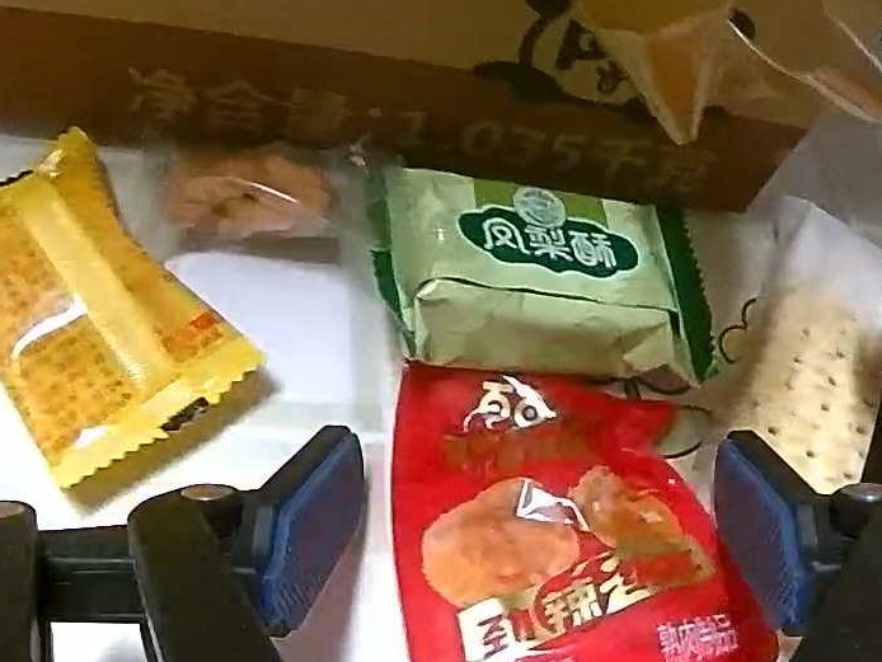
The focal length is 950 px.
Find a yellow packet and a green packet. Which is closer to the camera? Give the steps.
Yellow packet: at (87, 319), depth ~ 15.0 cm
Green packet: at (544, 281), depth ~ 17.8 cm
Comparison: 15.0 < 17.8
Closer to the camera: yellow packet
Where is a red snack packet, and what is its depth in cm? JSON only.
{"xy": [557, 535], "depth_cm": 15.8}
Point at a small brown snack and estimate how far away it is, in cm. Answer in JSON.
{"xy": [245, 198], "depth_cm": 17.8}
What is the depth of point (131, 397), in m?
0.14
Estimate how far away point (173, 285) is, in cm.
15.8
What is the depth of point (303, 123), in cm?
17.6
